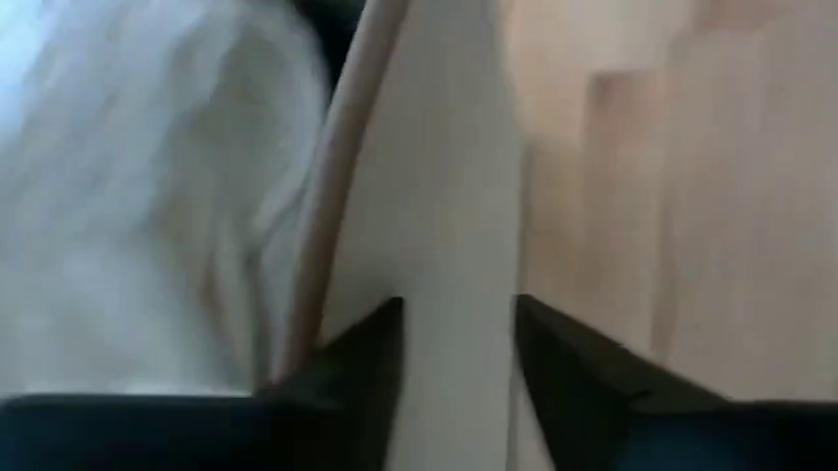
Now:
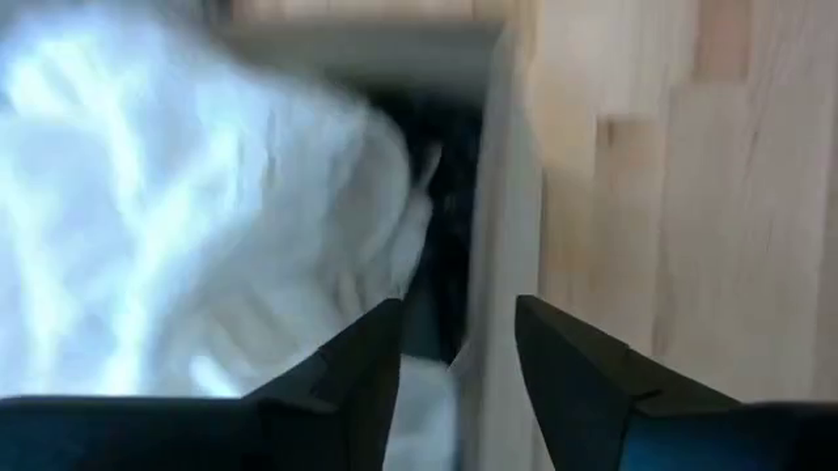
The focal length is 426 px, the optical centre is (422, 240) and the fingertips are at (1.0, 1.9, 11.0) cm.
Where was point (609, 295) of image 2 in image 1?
[602, 287]
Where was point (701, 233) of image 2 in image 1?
[709, 208]
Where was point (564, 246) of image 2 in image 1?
[549, 235]
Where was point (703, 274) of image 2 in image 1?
[711, 258]
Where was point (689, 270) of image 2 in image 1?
[695, 253]
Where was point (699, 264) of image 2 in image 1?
[707, 247]
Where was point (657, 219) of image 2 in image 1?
[660, 189]
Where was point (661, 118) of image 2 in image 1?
[664, 69]
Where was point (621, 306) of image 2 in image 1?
[616, 300]
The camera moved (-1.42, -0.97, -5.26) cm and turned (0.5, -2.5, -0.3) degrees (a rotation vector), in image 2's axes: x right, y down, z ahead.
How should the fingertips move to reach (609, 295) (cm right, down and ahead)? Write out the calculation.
In image 1: (602, 287)
Lens distortion: small
With the camera's turn undone = (602, 287) rotated by (-0.5, 2.5, 0.3) degrees = (624, 293)
Shift in x = 624 - 609 = 15 px
Pixels from centre = 624 - 422 = 202 px
Depth = (focal length × move right - pixels from centre × move ahead) / shift = (426 × (-1.42) - 202 × (-5.26)) / 15 = (-604.92 - (-1062.52)) / 15 = 457.6 / 15 = 30.5 cm
Right of the camera = (x - centre x) × depth / focal length = (609 - 422) × 30.5 / 426 = 13.4 cm
Down from the camera = (y - centre y) × depth / focal length = (295 - 240) × 30.5 / 426 = 3.9 cm
Offset = (right, down, depth) - fingertips = (13.4, 3.9, 30.5) - (1.0, 1.9, 11.0) = (12.4, 2.0, 19.5) cm
Would the fingertips close on that exact spot? no
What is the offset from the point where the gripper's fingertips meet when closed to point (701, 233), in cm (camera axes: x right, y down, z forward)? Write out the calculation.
In image 1: (709, 208)
Lens distortion: small
With the camera's turn undone = (709, 208) rotated by (-0.5, 2.5, 0.3) degrees = (737, 212)
Shift in x = 737 - 701 = 36 px
Pixels from centre = 737 - 422 = 315 px
Depth = (focal length × move right - pixels from centre × move ahead) / shift = (426 × (-1.42) - 315 × (-5.26)) / 36 = (-604.92 - (-1656.9)) / 36 = 1051.98 / 36 = 29.2 cm
Right of the camera ≈ 19.4 cm
Down from the camera ≈ -0.5 cm
Offset = (right, down, depth) - fingertips = (19.4, -0.5, 29.2) - (1.0, 1.9, 11.0) = (18.4, -2.4, 18.2) cm
Would the fingertips close on that exact spot? no
